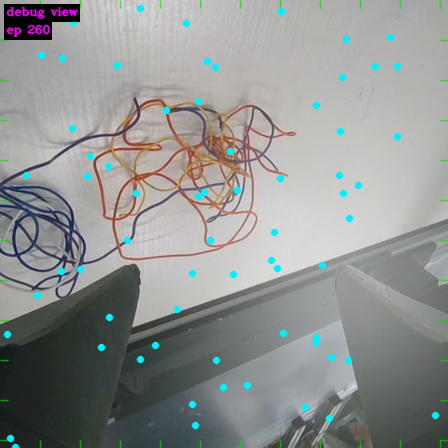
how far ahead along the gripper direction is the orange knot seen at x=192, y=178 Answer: about 142 mm
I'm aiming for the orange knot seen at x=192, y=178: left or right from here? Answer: left
